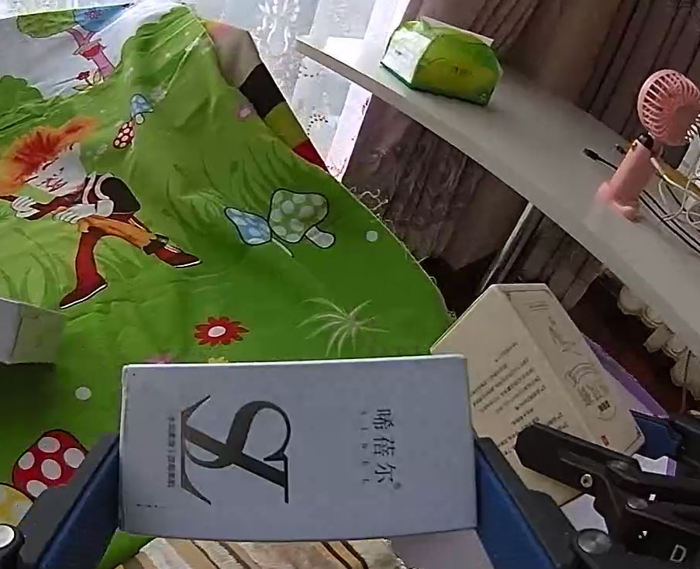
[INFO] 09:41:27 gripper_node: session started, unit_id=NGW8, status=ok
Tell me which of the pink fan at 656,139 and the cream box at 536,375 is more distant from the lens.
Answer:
pink fan
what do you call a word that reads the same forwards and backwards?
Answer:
A palindrome
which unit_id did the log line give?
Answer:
The unit_id in the log is NGW8.
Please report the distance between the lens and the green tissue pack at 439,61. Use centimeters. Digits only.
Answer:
54.7
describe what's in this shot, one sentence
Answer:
A gripper holds a pale printed box over a green cartoon-patterned cloth, with another box to the right and a shelf holding a green pack and a small pink fan behind.
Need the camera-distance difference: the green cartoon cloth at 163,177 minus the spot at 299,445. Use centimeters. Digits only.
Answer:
28.7
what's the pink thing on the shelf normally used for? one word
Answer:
Cooling
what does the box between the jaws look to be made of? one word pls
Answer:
Cardboard
